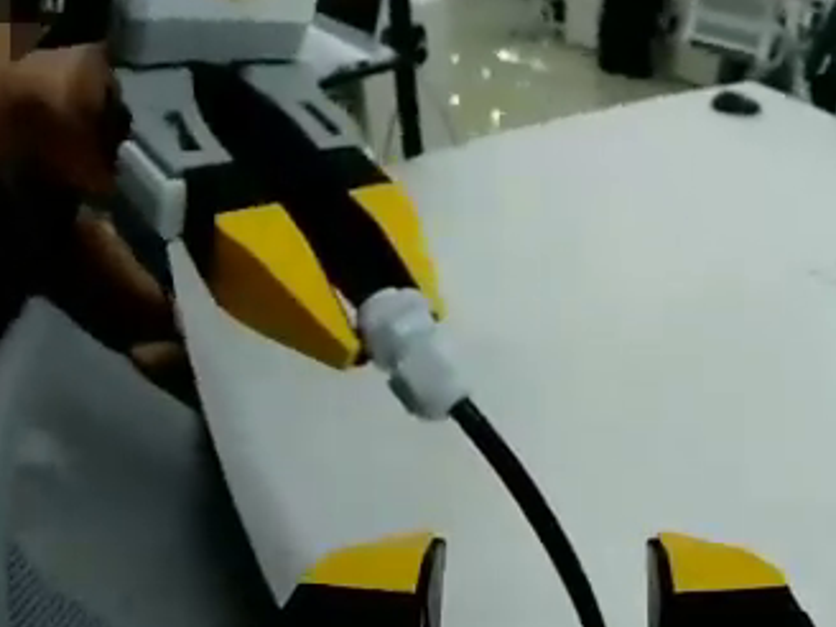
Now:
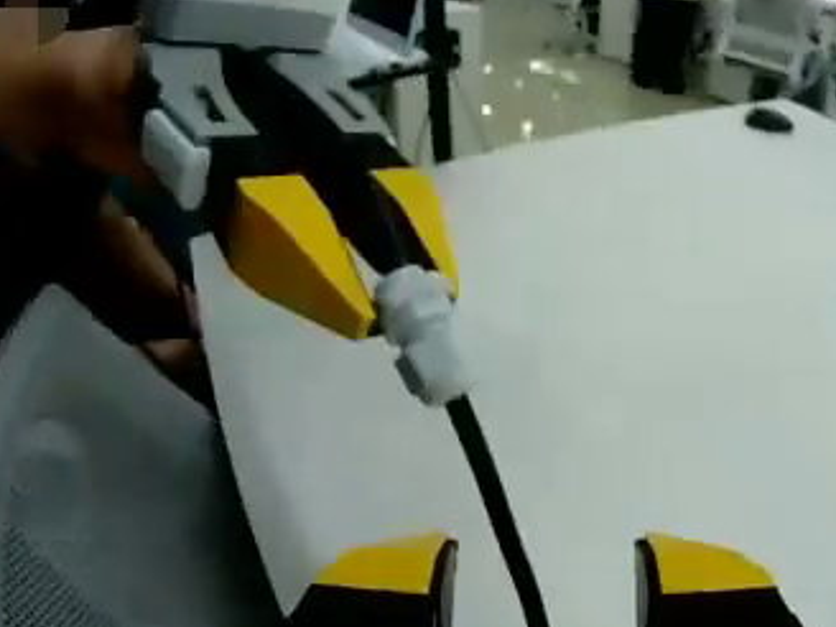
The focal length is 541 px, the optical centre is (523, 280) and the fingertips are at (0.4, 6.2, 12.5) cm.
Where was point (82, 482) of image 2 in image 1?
[74, 492]
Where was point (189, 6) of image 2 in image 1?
[156, 27]
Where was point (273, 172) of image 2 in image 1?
[251, 202]
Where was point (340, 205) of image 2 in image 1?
[319, 234]
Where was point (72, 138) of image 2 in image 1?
[47, 154]
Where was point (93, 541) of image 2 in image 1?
[83, 546]
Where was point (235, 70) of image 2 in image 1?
[207, 90]
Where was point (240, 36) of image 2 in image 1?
[210, 53]
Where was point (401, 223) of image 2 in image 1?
[381, 243]
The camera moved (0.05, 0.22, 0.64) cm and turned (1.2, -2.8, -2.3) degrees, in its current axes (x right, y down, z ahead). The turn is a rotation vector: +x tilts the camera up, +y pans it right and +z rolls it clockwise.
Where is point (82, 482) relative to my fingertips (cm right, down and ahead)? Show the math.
Match in image 1: (74, 492)
Lens distortion: too large to triangulate
Estimated depth ≈ 20.1 cm
Right of the camera ≈ -23.5 cm
Down from the camera ≈ 10.8 cm
Offset = (right, down, depth) - fingertips = (-23.5, 10.8, 20.1) - (0.4, 6.2, 12.5) = (-23.9, 4.6, 7.6) cm
Would the fingertips close on that exact spot? no
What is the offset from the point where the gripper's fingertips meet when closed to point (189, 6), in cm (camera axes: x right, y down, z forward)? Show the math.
Match in image 1: (156, 27)
Lens distortion: too large to triangulate
Estimated depth ≈ 14.0 cm
Right of the camera ≈ -11.3 cm
Down from the camera ≈ -9.3 cm
Offset = (right, down, depth) - fingertips = (-11.3, -9.3, 14.0) - (0.4, 6.2, 12.5) = (-11.7, -15.5, 1.5) cm
Would the fingertips close on that exact spot? no
